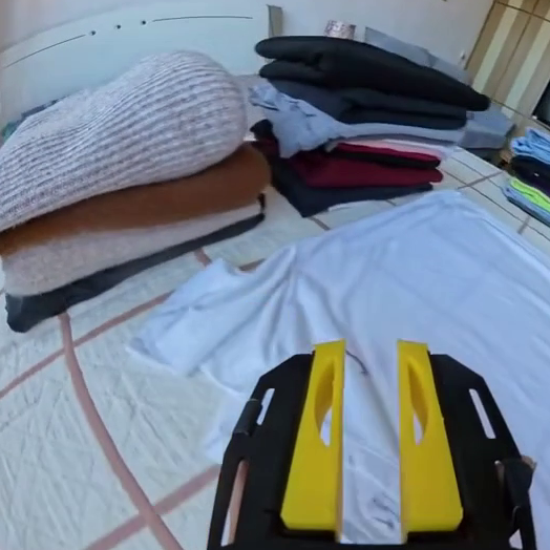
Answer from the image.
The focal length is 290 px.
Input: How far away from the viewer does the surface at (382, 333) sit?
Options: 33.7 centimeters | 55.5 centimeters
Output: 33.7 centimeters
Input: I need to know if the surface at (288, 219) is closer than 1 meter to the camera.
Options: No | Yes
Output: Yes
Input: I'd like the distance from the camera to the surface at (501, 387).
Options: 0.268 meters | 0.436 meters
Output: 0.268 meters
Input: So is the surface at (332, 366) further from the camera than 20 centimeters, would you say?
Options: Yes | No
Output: No
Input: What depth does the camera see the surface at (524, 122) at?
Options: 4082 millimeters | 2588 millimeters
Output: 2588 millimeters
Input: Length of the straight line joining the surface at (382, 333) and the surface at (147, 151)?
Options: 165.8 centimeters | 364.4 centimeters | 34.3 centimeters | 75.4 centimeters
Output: 34.3 centimeters
